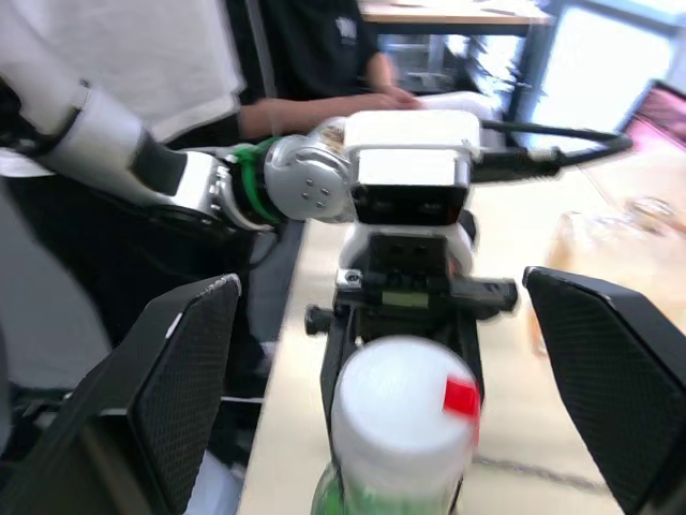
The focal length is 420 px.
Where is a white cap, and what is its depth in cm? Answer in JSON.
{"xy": [401, 442], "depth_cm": 9.8}
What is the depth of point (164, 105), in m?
0.498
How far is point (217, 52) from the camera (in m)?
0.526
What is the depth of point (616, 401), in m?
0.070
